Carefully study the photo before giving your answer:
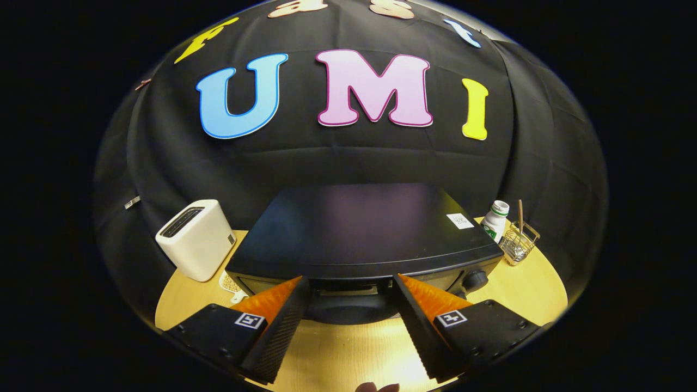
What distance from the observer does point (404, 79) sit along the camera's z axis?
415mm

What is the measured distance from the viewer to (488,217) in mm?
284

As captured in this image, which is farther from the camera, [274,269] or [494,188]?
[494,188]

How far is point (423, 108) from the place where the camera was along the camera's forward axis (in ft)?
1.553

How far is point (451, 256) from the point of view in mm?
157

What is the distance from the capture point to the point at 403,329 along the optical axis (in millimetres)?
223

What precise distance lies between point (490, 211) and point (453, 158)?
380 millimetres

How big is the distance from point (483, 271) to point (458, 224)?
82 millimetres

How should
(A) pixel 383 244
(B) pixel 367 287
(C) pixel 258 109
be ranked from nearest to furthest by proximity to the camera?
(B) pixel 367 287
(A) pixel 383 244
(C) pixel 258 109

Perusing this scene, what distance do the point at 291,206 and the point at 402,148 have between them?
432 millimetres

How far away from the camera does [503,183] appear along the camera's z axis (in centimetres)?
68.9

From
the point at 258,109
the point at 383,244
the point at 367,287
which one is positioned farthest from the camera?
the point at 258,109

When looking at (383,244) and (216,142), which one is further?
(216,142)

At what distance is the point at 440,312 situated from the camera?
0.072m

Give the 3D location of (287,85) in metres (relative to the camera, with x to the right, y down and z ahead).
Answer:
(-0.193, -0.396, 0.383)

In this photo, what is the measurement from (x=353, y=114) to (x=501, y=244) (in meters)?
0.616

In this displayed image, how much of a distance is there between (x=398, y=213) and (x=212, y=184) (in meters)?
0.635

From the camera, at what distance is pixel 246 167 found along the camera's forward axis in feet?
1.620

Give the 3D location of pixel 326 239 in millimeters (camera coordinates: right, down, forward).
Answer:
(-29, 46, 190)

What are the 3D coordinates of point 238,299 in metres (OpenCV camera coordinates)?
(-0.239, 0.231, 0.260)

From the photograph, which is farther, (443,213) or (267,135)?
(267,135)

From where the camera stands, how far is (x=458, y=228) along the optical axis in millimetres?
199

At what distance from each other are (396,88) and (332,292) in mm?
597
